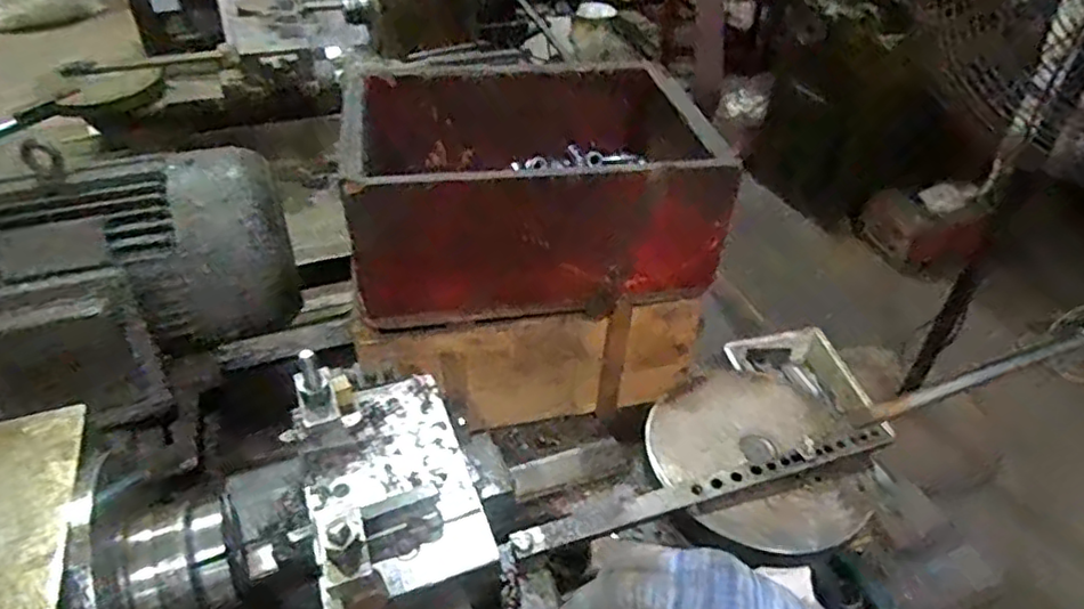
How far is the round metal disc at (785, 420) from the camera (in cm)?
59.5
